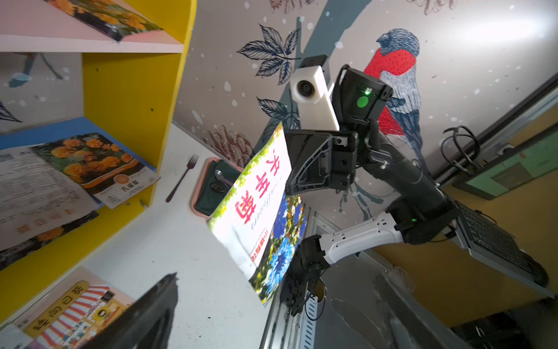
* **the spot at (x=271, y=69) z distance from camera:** 683 mm.
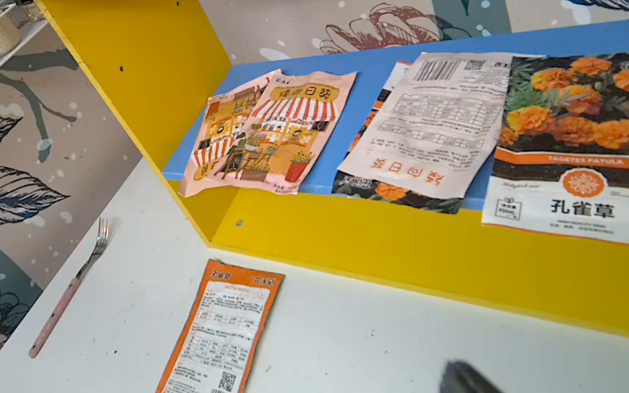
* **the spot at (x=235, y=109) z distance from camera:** 603 mm.
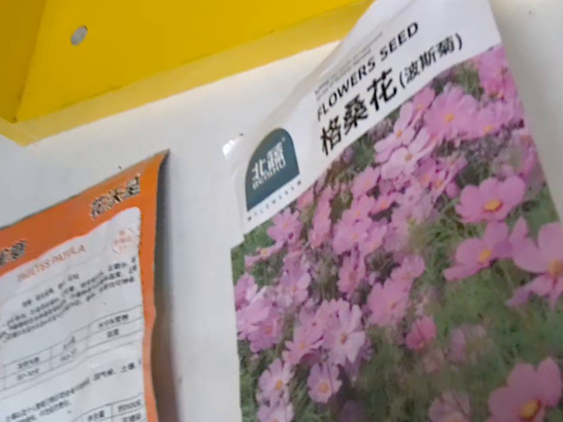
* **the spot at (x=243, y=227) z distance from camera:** 190 mm.
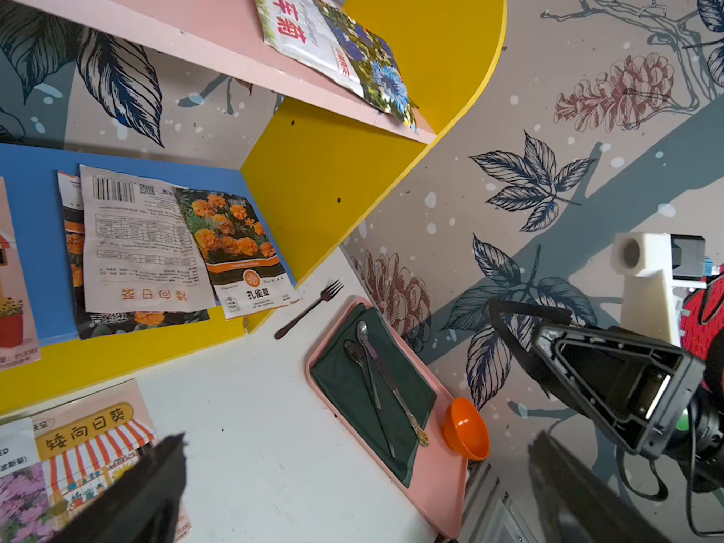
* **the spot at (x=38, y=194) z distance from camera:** 326 mm.
